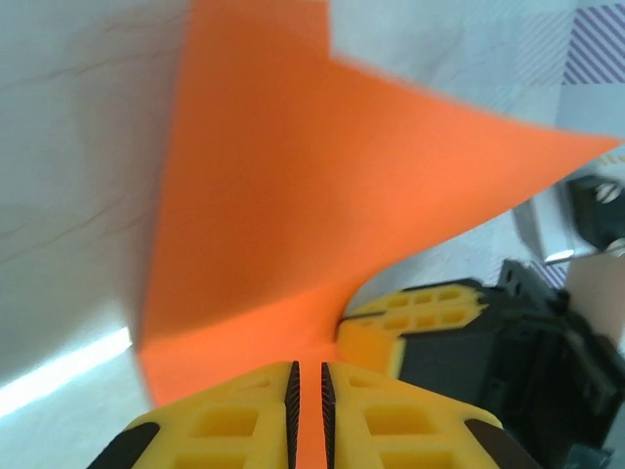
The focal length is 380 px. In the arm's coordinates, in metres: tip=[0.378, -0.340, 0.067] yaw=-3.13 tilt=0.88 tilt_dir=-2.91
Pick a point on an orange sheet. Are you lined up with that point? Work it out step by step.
Orange sheet: at (285, 185)
Going straight down, the gripper lands at: (199, 322)
Offset right in the picture ≈ 0.034 m
Offset up in the picture ≈ 0.040 m
Picture right, in the arm's axes = (cos(yaw), sin(yaw)) = (cos(-3.13), sin(-3.13)) = (-1.000, -0.012)
Picture up, in the arm's axes = (-sin(yaw), cos(yaw)) = (0.012, -1.000)
Move = offset right · picture right + offset up · picture up = 0.034 · (-1.000, -0.012) + 0.040 · (0.012, -1.000) = (-0.034, -0.040) m
New position = tip + move = (0.378, -0.340) + (-0.034, -0.040) = (0.344, -0.380) m
Distance to move = √((-0.034)² + (-0.040)²) = 0.052 m
Lined up (within 0.02 m)? 0.052 ≥ 0.02, so no
